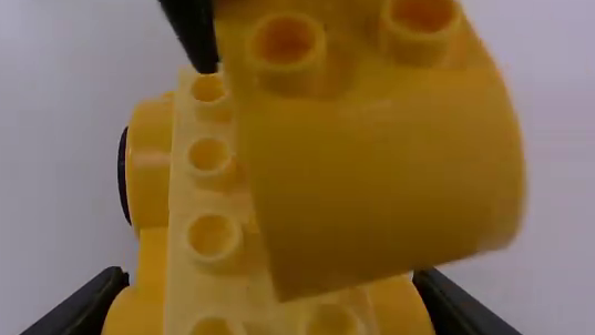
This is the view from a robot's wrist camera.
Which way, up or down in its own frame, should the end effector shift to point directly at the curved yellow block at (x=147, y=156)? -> Up.
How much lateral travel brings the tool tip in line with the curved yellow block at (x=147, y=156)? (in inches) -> 1.0 inches left.
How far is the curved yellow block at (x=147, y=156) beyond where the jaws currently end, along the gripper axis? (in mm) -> 7 millimetres.
